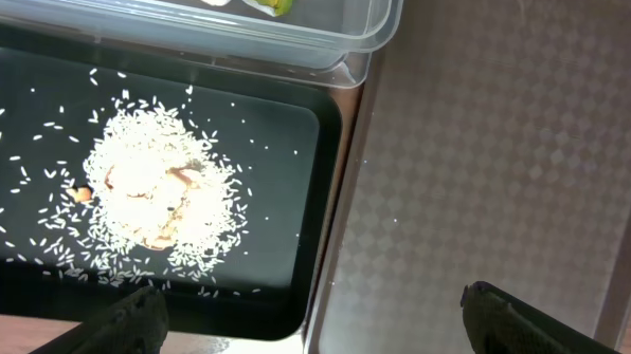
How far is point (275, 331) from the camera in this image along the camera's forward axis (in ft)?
0.908

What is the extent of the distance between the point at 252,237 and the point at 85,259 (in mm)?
130

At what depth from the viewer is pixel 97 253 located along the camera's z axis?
0.264m

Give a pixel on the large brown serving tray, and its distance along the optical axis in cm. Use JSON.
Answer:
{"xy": [479, 149], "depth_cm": 30.2}

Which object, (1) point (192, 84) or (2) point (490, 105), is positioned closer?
(1) point (192, 84)

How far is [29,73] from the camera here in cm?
24.6

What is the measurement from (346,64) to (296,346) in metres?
0.239

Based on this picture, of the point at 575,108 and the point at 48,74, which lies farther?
the point at 575,108

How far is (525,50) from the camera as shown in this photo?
0.981 feet

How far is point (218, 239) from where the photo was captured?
27.6 centimetres

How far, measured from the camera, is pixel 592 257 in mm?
328

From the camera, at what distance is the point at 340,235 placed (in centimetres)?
29.0

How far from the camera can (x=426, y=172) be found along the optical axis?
0.973 ft

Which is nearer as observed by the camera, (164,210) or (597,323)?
(164,210)

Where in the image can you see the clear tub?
(362, 21)

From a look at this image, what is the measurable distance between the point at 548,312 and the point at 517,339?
33.3 cm

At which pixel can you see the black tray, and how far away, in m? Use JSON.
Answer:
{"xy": [320, 202], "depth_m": 0.282}

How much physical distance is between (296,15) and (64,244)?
0.253 m

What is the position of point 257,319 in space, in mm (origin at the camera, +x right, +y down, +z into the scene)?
(-47, 117, 280)

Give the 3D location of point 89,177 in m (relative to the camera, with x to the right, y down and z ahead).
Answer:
(-0.171, 0.000, 0.257)
